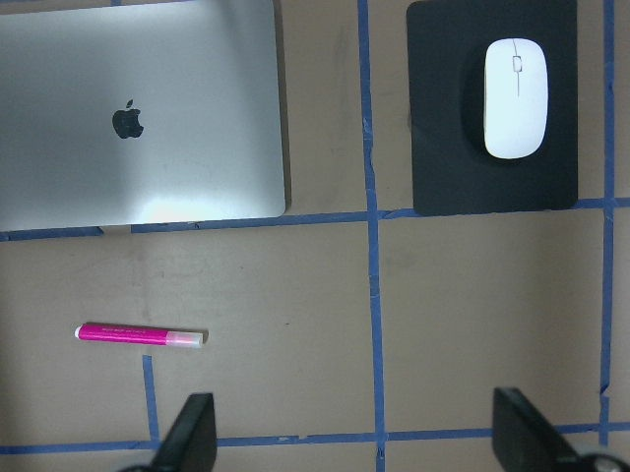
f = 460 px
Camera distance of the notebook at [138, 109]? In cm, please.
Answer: I'd estimate 45.5 centimeters.
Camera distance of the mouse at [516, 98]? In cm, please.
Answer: I'd estimate 42.9 centimeters.
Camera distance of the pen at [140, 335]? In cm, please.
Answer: I'd estimate 48.2 centimeters.
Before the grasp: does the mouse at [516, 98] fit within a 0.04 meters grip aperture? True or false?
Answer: False.
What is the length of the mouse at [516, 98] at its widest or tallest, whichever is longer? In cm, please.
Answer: Roughly 11.3 centimeters at its longest.
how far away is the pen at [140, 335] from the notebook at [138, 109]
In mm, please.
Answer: Roughly 233 millimeters.
